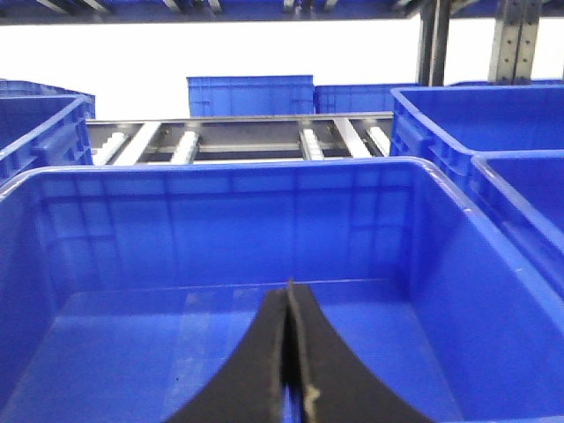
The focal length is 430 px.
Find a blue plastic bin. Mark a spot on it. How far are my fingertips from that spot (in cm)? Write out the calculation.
Where the fingertips would meet: pixel (287, 319), depth ≈ 11.7 cm
Blue plastic bin: pixel (222, 96), depth ≈ 128.6 cm
Ahead = object depth - fingertip depth = 128.6 - 11.7 = 116.9 cm
Right of the fingertips ≈ -18.8 cm
Down from the fingertips ≈ -34.8 cm
Distance = √(ahead² + right² + down²) = √(116.9² + (-18.8)² + (-34.8)²) = 123.4 cm
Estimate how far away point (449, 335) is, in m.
0.389
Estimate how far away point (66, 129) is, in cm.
62.7
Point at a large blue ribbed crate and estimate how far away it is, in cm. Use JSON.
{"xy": [139, 269], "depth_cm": 49.5}
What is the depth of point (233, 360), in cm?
8.0
